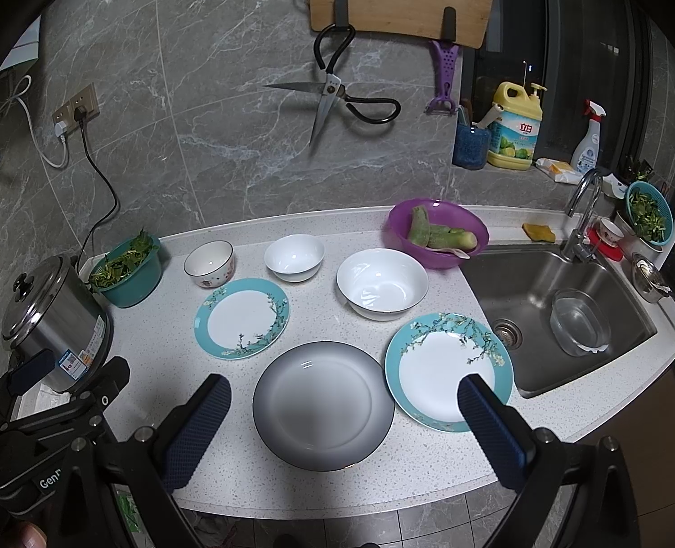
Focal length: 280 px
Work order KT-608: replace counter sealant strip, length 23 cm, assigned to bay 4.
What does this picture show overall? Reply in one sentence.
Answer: It shows two black robot grippers over a white kitchen counter with plates, bowls and basins of vegetables, next to a metal sink.
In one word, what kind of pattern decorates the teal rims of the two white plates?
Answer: Floral
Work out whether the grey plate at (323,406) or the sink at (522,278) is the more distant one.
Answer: The sink
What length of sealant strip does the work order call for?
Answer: The work order calls for a 23 cm strip.
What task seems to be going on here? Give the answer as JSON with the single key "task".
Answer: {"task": "handling or arranging dishes"}
